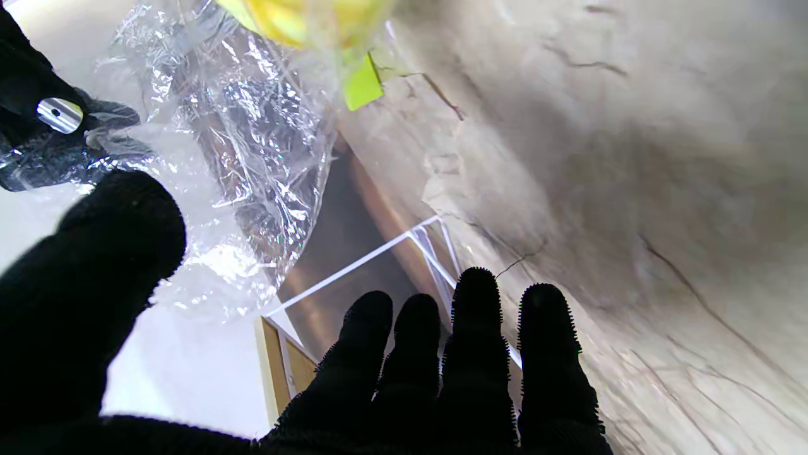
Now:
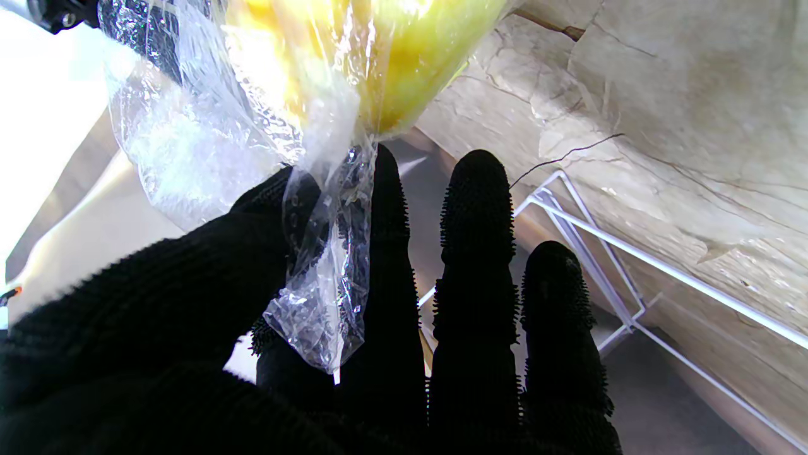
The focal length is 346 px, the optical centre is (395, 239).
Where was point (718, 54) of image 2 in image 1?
[542, 179]
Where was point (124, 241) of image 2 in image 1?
out of view
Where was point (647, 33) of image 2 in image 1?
[505, 141]
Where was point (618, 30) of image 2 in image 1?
[488, 129]
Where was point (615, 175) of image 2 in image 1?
[473, 237]
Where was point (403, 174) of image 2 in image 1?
hidden
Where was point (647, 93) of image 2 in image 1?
[500, 185]
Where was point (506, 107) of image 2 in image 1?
[408, 145]
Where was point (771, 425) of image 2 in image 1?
out of view
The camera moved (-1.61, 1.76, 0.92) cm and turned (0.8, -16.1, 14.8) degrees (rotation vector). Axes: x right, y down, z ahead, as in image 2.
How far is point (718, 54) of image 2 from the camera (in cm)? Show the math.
Match in image 1: (542, 179)
Lens distortion: small
With the camera's turn undone = (542, 179) rotated by (-0.8, 16.1, -14.8) degrees = (649, 118)
Disparity in x = 649 − 718 = -69 px
Pixels from centre = 649 − 395 = 254 px
Depth = (focal length × move right − pixels from centre × move ahead) ÷ disparity = (346 × (-1.61) − 254 × 0.92) ÷ (-69) = (-557.06 − 233.68) ÷ (-69) = -790.74 ÷ (-69) = 11.5 cm
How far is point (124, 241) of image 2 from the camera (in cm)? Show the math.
Match in image 1: out of view, so can't triangulate
Estimated depth ≈ 78.5 cm
